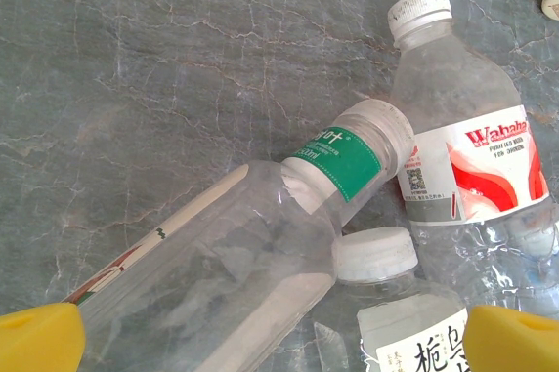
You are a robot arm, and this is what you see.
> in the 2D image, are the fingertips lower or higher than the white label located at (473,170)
Lower.
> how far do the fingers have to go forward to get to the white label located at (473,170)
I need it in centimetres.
9.8 cm.
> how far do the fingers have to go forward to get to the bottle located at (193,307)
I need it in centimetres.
3.2 cm.
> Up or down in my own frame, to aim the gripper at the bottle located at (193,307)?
Down.
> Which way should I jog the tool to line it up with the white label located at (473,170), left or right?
Right.
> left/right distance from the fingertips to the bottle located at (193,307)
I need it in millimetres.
Left 28 mm.
